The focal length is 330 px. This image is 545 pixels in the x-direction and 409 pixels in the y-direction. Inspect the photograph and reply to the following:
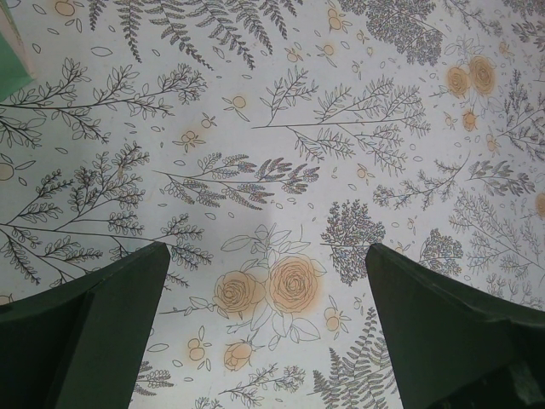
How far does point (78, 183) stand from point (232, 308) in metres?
0.114

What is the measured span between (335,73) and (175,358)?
0.225 metres

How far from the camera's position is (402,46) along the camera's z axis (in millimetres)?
284

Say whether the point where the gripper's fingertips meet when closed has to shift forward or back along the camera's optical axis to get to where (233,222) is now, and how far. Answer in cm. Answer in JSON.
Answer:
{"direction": "forward", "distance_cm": 6.2}

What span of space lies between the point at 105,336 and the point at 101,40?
0.167 m

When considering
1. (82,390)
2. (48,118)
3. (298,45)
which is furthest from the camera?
(298,45)

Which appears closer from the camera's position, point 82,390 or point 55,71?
point 82,390

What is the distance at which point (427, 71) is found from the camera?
0.295 meters

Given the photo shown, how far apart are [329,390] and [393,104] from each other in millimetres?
229

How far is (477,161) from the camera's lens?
12.51 inches

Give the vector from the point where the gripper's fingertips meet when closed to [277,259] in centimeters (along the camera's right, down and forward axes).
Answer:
(0.6, 1.5, 7.3)

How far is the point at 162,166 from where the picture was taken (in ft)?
0.637

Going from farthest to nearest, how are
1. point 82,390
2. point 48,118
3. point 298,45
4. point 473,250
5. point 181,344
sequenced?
point 473,250, point 298,45, point 181,344, point 48,118, point 82,390

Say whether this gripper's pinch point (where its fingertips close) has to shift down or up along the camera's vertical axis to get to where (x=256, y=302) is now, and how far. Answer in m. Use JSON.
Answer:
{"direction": "down", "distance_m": 0.042}

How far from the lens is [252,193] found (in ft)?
0.713

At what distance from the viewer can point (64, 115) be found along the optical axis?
17.4 centimetres

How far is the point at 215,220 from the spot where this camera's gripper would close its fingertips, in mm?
67

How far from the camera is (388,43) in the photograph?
0.277 meters

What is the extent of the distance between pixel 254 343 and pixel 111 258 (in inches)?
4.01

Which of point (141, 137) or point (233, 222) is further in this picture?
point (233, 222)

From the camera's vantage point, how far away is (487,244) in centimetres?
31.7

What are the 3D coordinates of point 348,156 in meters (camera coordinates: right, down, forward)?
(0.056, -0.040, 0.252)

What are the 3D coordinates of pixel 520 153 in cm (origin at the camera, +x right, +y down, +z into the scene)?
(26.4, -5.9, 35.0)

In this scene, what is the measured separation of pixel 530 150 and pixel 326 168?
26.9 centimetres

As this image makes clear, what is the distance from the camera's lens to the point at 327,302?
23.7 centimetres

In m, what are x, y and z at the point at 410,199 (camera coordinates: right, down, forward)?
(0.115, -0.008, 0.277)

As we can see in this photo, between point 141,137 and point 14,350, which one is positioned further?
point 141,137
